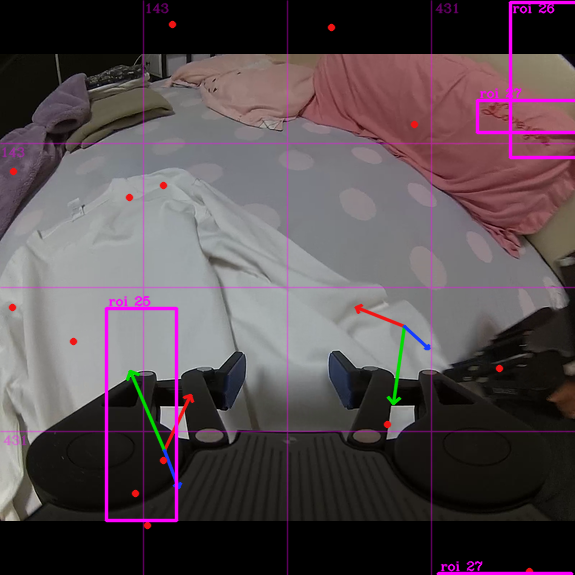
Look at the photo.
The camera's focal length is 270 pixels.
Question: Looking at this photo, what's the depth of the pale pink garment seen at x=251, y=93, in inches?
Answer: The distance between the camera and the pale pink garment seen at x=251, y=93 comes out to 19.7 in.

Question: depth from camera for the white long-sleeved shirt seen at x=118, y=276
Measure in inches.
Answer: Looking through the camera, the white long-sleeved shirt seen at x=118, y=276 is about 10.3 in away.

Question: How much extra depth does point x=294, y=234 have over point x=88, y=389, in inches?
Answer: Point x=294, y=234 is farther from the camera than point x=88, y=389 by 5.2 in.

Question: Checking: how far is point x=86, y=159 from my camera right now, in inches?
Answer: From where the picture was taken, point x=86, y=159 is about 15.2 in away.

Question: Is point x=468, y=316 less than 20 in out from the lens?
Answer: yes

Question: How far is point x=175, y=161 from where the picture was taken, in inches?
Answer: Seen from the camera, point x=175, y=161 lies at a depth of 15.4 in.

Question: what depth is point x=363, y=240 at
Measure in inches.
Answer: Seen from the camera, point x=363, y=240 lies at a depth of 13.4 in.

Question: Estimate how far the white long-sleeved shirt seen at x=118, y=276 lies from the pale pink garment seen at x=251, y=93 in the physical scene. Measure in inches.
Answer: The 3D distance between the pale pink garment seen at x=251, y=93 and the white long-sleeved shirt seen at x=118, y=276 comes to 20.7 in.

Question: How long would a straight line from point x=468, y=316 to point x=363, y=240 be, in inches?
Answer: A straight line from point x=468, y=316 to point x=363, y=240 would be 6.9 in long.

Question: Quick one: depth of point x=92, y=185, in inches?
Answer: Along the camera's viewing axis, point x=92, y=185 is 13.5 in out.

